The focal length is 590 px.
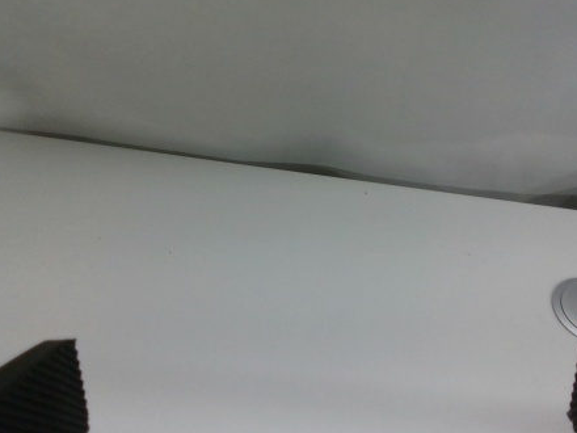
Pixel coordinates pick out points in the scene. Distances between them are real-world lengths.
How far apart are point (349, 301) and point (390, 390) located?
70 mm

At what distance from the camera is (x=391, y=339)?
1.308 feet

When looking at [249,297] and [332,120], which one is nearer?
[249,297]

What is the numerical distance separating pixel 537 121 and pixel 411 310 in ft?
0.61

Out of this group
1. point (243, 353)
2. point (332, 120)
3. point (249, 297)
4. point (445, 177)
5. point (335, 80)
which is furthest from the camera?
point (445, 177)

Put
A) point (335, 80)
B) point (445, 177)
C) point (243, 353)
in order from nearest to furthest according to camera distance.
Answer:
point (243, 353) < point (335, 80) < point (445, 177)

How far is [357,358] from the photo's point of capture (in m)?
0.39

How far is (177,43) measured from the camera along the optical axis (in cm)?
43.6

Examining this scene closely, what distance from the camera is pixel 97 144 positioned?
51.5cm

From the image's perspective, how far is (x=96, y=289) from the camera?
41.8cm

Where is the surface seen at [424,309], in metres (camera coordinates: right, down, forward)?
(0.096, 0.065, 0.415)

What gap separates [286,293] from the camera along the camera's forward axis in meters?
0.42

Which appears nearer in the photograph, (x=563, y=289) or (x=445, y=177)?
(x=563, y=289)

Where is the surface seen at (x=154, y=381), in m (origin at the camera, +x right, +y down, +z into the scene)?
(-0.084, 0.104, 0.375)

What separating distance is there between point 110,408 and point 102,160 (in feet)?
0.72

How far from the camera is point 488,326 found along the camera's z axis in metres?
0.41

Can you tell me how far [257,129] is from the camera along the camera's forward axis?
495 millimetres

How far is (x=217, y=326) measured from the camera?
1.320ft

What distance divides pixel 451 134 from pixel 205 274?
0.744 ft

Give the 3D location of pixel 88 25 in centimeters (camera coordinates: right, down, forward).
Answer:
(-14.3, -13.7, 43.1)

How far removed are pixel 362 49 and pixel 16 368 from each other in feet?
1.19

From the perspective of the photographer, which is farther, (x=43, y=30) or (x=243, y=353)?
(x=43, y=30)

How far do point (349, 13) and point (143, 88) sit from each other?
176mm
